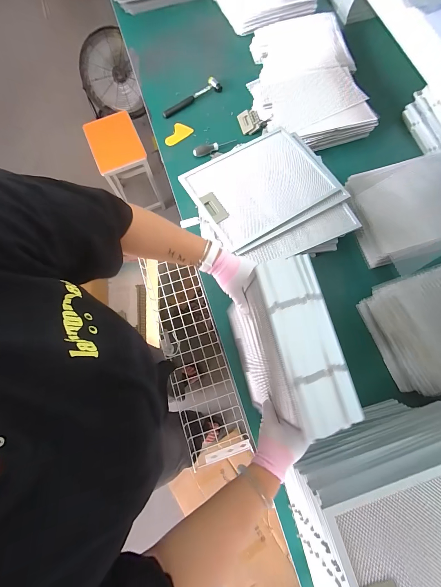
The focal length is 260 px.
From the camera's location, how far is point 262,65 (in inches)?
38.55

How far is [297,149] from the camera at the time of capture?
70.8cm

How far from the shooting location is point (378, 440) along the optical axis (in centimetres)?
44.2

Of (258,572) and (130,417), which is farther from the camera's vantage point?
(258,572)

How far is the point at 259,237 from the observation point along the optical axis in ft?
2.11

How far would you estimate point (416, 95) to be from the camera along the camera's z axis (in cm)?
85.7

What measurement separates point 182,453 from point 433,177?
1031mm

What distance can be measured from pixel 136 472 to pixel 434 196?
0.94 m

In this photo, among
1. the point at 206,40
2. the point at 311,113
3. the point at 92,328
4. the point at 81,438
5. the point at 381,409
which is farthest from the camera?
the point at 206,40

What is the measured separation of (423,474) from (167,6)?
167.2 cm

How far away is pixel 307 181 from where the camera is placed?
0.69 metres

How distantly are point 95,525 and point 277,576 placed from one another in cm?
142.2

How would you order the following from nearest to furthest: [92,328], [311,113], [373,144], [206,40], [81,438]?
[81,438] < [92,328] < [311,113] < [373,144] < [206,40]

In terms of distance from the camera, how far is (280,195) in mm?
684

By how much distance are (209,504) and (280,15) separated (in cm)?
152.4

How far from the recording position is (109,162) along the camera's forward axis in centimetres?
143.4

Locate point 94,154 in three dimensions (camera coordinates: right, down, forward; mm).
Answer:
(-681, -754, 1414)

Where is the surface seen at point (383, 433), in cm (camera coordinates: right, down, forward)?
(29.0, 24.9, 46.5)

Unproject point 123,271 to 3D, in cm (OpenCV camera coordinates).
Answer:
(-49.3, -11.3, 132.2)

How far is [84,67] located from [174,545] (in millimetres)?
2210

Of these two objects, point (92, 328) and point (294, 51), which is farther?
point (294, 51)

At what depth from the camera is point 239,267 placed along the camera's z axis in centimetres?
50.1

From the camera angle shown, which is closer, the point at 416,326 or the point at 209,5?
the point at 416,326
